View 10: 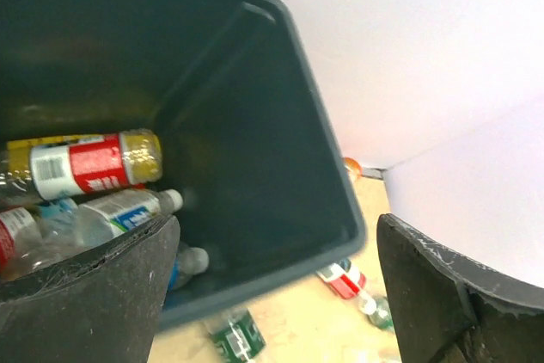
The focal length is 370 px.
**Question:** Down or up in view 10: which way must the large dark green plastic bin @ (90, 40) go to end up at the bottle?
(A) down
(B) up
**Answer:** A

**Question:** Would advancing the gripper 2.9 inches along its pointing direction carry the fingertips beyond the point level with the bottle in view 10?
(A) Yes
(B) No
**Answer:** B

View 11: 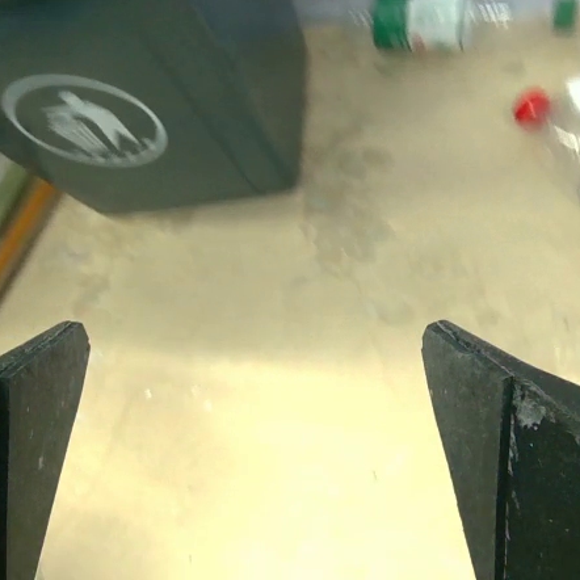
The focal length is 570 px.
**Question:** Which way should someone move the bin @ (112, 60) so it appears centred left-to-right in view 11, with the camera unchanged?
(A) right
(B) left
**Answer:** A

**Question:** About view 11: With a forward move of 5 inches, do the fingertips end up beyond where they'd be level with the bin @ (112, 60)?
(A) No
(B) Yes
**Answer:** A

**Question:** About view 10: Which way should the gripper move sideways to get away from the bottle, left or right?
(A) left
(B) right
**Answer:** B

